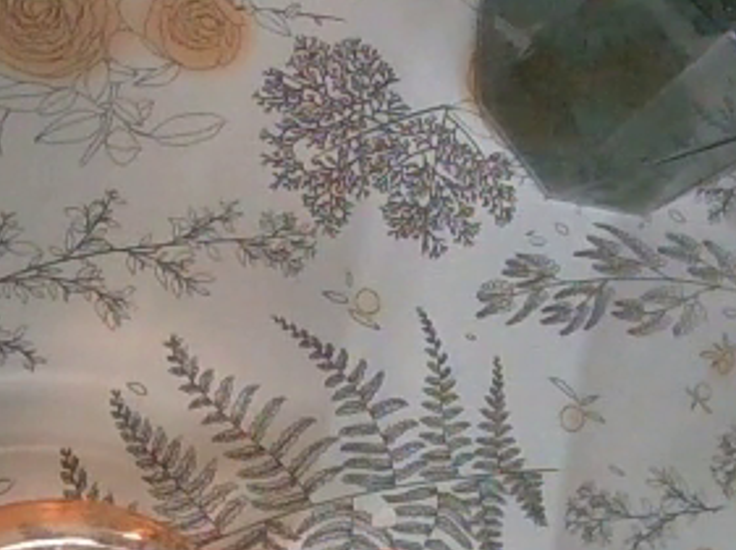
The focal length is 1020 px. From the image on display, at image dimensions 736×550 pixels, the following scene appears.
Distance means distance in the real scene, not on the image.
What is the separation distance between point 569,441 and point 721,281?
8.4cm

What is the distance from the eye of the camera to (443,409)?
11.41 inches

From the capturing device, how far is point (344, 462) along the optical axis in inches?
10.81

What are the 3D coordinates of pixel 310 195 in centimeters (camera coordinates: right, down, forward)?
(-1.6, -2.3, 28.5)

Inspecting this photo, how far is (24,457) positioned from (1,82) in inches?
3.66

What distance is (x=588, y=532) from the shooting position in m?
0.302

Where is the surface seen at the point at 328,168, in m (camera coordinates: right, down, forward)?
(-0.011, -0.030, 0.289)

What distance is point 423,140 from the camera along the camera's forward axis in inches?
11.95

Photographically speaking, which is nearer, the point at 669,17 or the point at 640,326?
the point at 669,17

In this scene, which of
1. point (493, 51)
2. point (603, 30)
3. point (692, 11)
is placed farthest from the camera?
point (493, 51)

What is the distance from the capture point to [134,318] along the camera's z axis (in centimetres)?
25.8

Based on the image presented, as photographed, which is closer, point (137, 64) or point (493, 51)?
point (137, 64)

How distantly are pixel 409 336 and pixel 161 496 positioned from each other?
0.081m

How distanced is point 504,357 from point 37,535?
0.455 feet

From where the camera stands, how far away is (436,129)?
307mm

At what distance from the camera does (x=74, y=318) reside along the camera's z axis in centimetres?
25.2

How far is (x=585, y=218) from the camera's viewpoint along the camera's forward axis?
32.4 cm
